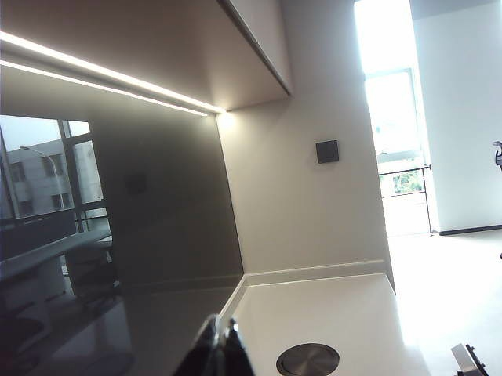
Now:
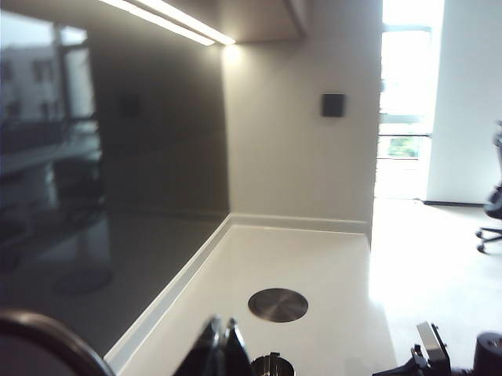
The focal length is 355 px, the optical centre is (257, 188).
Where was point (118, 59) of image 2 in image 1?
[120, 143]
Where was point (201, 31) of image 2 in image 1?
[197, 105]
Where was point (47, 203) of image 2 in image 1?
[63, 295]
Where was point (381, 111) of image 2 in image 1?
[378, 151]
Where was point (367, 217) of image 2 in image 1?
[384, 255]
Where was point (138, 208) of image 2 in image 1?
[153, 283]
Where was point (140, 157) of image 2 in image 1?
[149, 231]
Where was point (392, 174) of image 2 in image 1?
[401, 209]
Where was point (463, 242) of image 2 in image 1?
[488, 267]
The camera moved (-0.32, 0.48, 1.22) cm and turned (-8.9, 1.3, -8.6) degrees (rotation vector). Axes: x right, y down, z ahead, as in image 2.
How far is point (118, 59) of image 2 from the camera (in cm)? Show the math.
Match in image 1: (120, 143)
Lens distortion: small
Corrected for the turn = (120, 143) rotated by (8.9, -1.3, 8.6) degrees = (118, 63)
Parallax in y = 63 - 59 = 4 px, too small to triangulate
Depth ≈ 76.6 cm
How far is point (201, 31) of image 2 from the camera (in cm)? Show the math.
Match in image 1: (197, 105)
Lens distortion: small
Corrected for the turn = (197, 105) rotated by (8.9, -1.3, 8.6) degrees = (203, 35)
Parallax in y = 35 - 31 = 4 px, too small to triangulate
Depth ≈ 115.7 cm
